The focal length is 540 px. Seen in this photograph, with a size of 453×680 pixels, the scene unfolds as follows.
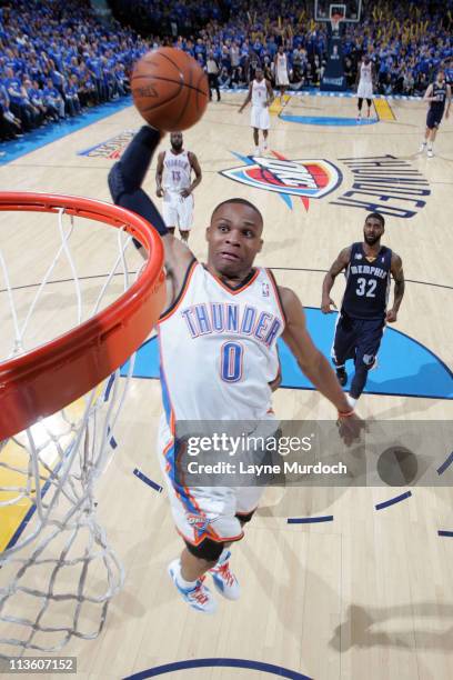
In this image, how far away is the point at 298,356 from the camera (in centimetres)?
228

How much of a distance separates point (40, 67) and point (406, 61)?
1219 centimetres

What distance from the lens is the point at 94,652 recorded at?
2469 mm

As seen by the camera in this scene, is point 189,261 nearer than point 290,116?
Yes

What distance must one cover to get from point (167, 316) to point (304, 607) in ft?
5.42

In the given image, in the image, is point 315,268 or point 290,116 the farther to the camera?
point 290,116

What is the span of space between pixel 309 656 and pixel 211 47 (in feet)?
69.3

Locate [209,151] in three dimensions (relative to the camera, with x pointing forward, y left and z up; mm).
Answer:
(11023, 353, 3863)

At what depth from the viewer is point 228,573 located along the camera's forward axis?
2.62m

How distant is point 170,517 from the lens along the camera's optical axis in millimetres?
3148

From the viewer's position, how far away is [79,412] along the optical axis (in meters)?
3.65

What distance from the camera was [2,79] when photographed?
12.0 m

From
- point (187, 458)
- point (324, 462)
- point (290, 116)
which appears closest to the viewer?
point (187, 458)

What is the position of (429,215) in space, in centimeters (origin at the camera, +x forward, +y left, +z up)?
(781, -295, 182)

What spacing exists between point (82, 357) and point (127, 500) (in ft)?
6.77

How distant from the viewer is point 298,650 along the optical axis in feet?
8.11

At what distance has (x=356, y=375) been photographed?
3707 mm

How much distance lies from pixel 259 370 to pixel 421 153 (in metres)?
10.4

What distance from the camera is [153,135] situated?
223 centimetres

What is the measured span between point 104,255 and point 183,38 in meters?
20.5

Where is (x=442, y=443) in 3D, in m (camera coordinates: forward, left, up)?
(3.69, -1.48, -0.71)

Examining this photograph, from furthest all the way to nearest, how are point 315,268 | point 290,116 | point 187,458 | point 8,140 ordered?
point 290,116 → point 8,140 → point 315,268 → point 187,458

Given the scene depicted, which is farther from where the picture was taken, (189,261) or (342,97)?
(342,97)
